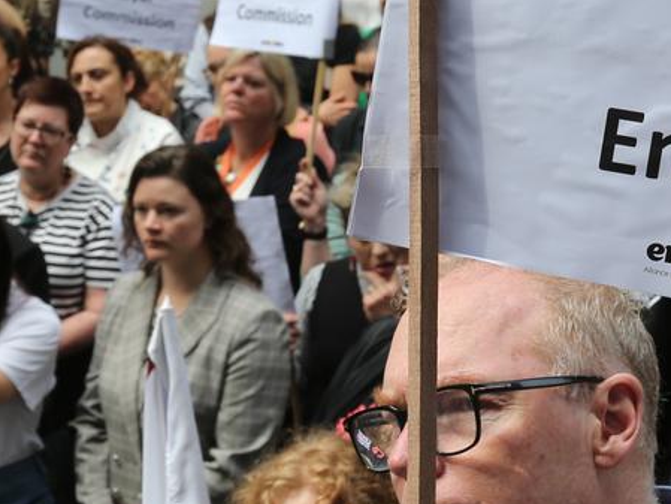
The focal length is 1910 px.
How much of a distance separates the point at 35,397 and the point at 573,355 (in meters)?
2.73

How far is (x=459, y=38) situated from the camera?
80.5 inches

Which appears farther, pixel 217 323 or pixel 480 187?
pixel 217 323

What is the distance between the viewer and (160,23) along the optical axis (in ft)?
24.4

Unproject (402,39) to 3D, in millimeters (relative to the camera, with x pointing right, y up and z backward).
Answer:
(73, 229, -2059)

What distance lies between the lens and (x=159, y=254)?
486 centimetres

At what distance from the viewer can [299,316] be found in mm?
5233

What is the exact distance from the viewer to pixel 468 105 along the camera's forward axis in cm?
206

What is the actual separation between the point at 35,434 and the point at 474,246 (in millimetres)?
2815

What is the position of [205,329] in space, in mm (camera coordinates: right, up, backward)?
(-324, -193, -4772)

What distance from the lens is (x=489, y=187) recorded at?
2077 millimetres

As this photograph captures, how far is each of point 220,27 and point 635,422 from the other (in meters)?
5.33

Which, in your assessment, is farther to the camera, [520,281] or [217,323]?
[217,323]

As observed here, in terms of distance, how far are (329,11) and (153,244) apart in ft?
8.87

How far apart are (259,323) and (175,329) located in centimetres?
118

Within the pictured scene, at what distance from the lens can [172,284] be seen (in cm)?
491

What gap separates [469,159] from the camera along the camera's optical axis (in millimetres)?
2074

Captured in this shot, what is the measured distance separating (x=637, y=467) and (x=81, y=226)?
3.66 m

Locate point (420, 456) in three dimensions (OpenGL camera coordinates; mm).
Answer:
(83, -199, -1870)

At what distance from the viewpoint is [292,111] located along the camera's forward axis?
6.72m
